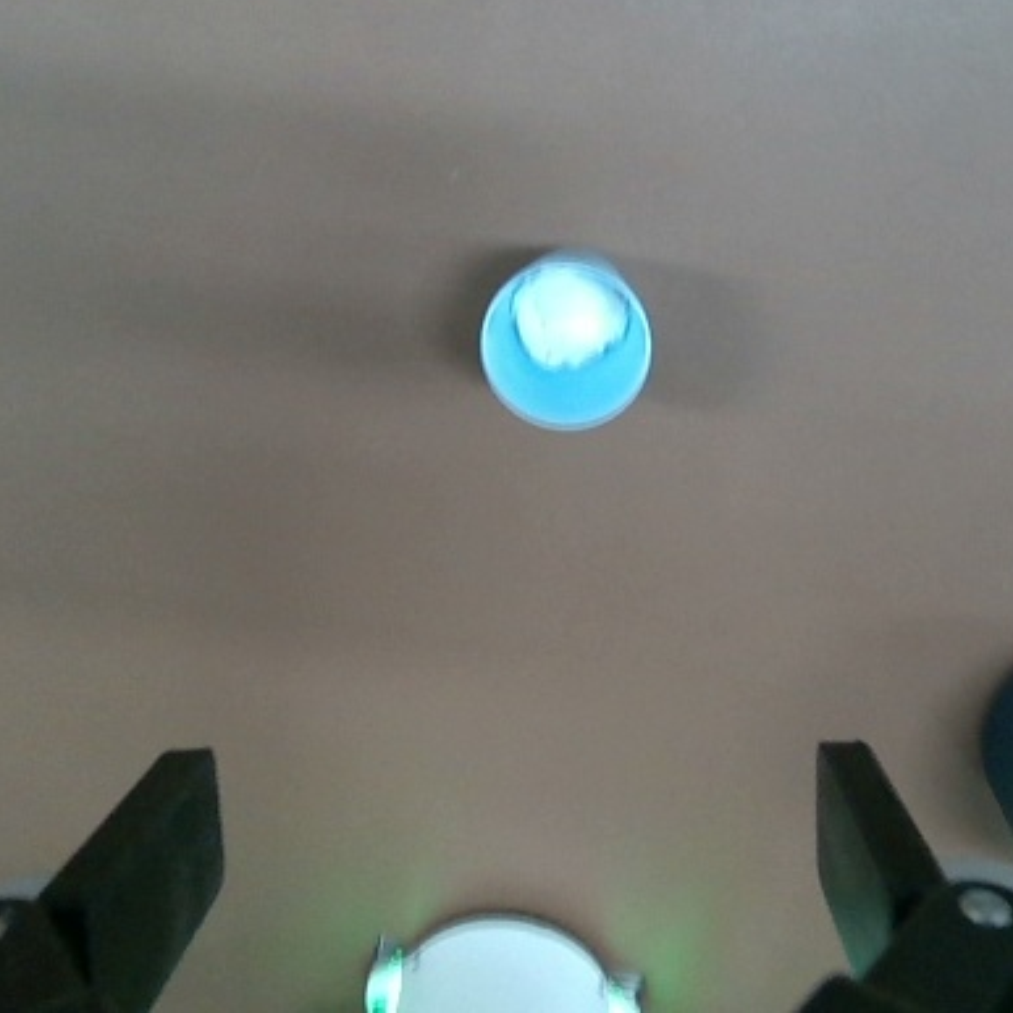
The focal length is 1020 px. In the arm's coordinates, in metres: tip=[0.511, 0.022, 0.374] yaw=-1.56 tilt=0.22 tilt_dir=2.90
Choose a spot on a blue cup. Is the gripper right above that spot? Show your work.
Blue cup: pixel (568, 331)
Going straight down, the gripper lands at: (600, 269)
Offset right in the picture ≈ -0.016 m
Offset up in the picture ≈ -0.032 m
Picture right, in the arm's axes = (cos(yaw), sin(yaw)) = (cos(-1.56), sin(-1.56)) = (0.011, -1.000)
Picture up, in the arm's axes = (-sin(yaw), cos(yaw)) = (1.000, 0.011)
Move = offset right * picture right + offset up * picture up = -0.016 * (0.011, -1.000) + (-0.032) * (1.000, 0.011) = (-0.032, 0.016) m
Goal = tip + move = (0.511, 0.022) + (-0.032, 0.016) = (0.479, 0.038) m
Distance to move = sqrt((-0.032)^2 + 0.016^2) = 0.036 m
Lined up (within 0.02 m)? 0.036 >= 0.02, so no
